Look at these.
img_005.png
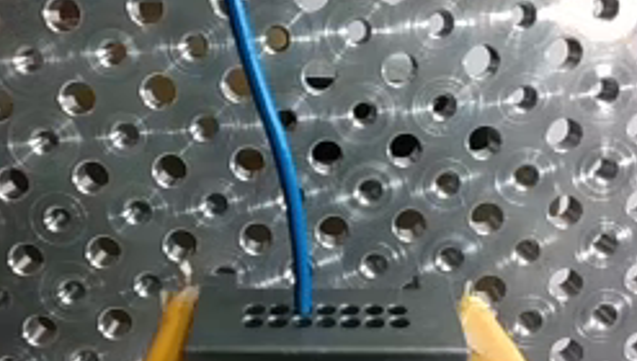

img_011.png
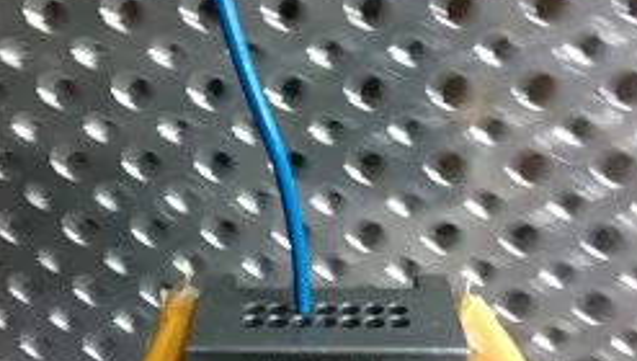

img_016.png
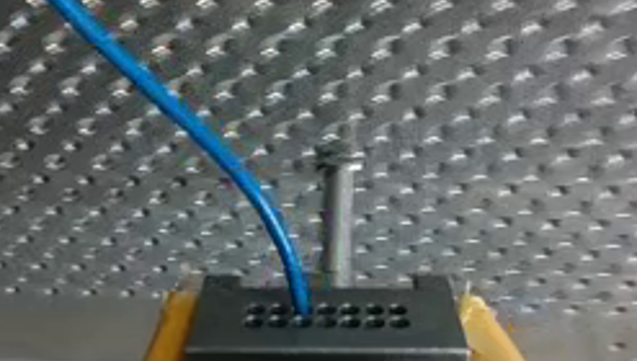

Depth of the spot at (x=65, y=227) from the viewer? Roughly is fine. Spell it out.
Fourteen inches.
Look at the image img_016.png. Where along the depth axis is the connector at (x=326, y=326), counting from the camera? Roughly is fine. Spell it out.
Five inches.
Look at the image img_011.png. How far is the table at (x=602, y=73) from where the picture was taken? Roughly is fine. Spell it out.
Seven inches.
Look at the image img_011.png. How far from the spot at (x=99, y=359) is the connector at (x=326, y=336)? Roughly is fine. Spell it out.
Six inches.
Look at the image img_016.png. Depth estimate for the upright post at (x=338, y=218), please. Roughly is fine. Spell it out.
Twelve inches.
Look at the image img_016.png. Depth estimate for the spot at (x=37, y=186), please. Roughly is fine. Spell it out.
Fourteen inches.
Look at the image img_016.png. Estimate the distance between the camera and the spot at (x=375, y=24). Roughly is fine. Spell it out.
Eleven inches.
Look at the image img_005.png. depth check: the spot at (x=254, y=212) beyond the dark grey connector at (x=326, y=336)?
Yep.
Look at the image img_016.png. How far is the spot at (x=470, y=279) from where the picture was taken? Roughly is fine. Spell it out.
Fourteen inches.
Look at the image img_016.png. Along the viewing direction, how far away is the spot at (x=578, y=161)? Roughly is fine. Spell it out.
Twelve inches.
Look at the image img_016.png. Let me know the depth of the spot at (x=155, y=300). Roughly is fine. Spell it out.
Sixteen inches.
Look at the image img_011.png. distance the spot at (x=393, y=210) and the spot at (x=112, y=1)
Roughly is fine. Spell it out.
Three inches.
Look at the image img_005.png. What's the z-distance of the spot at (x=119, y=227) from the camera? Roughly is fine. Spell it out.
Eight inches.
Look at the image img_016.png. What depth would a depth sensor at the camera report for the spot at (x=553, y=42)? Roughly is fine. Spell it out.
Eleven inches.
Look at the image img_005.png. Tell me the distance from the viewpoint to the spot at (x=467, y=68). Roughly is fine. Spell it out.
Eight inches.
